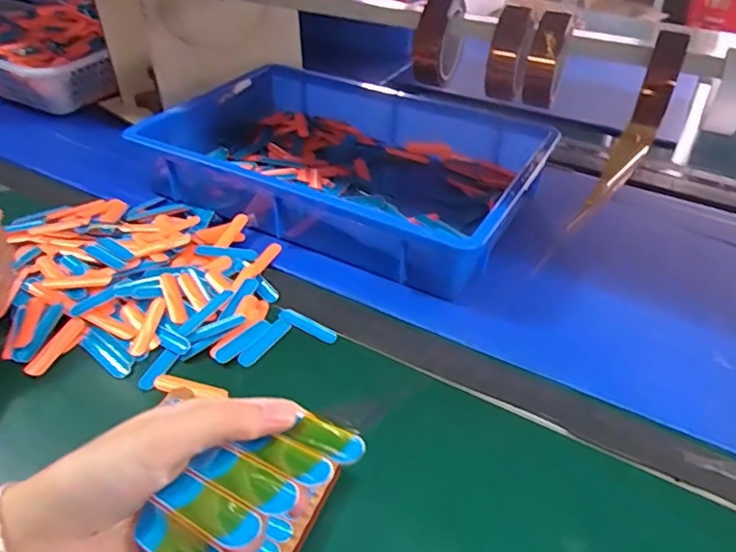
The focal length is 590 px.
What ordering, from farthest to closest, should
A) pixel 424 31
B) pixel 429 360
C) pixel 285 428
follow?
pixel 424 31
pixel 429 360
pixel 285 428

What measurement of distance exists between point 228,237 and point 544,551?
1.371 feet

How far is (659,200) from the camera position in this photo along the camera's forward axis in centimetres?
75.1

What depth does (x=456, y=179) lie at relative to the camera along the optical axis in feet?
2.388

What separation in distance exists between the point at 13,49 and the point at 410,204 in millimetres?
597

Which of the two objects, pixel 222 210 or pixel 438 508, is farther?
pixel 222 210

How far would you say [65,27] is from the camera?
862 millimetres

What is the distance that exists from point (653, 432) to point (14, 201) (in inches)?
28.33

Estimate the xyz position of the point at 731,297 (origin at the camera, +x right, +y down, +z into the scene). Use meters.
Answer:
(0.364, 0.022, 0.588)

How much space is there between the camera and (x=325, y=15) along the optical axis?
915 millimetres

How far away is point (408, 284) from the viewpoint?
0.578 metres

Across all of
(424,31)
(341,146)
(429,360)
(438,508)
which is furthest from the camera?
(341,146)

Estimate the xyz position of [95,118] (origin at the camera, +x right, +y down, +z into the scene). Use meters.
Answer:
(-0.413, -0.239, 0.889)

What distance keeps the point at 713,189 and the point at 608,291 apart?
291 mm

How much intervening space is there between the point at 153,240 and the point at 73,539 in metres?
0.424

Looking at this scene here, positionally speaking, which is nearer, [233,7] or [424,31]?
[424,31]

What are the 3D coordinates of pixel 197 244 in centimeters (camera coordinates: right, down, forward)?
(-17.5, -3.2, 60.2)

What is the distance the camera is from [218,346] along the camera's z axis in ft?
1.664

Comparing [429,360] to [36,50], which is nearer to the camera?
[429,360]

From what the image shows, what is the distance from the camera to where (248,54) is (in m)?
0.877

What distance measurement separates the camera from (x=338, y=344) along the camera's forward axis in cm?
52.5

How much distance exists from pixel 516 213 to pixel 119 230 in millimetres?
439

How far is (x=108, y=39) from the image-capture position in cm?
82.5
